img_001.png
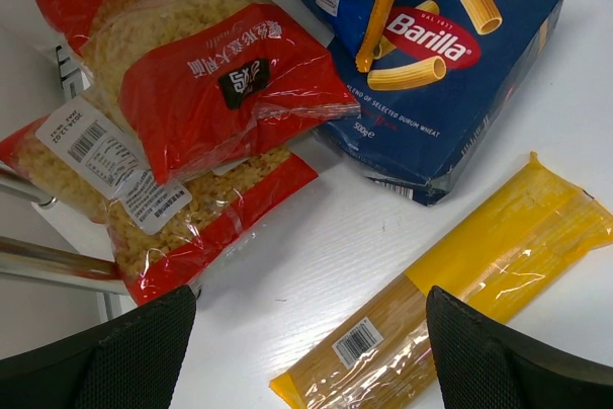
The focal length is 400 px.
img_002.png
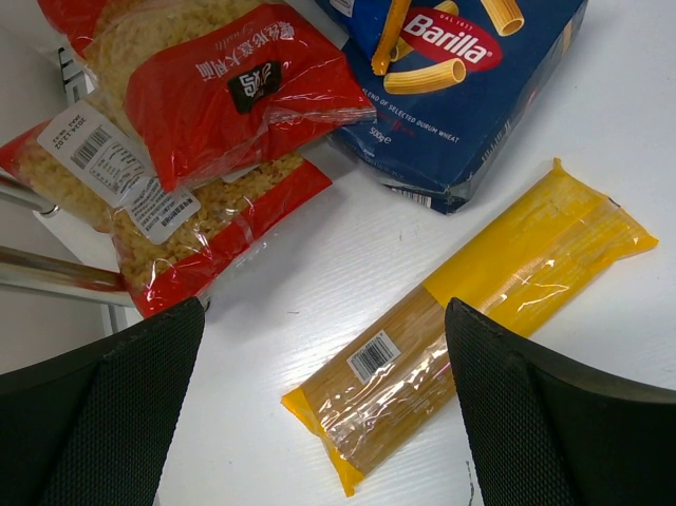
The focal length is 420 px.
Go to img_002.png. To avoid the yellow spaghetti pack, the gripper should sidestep left.
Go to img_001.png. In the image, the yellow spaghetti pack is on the right.
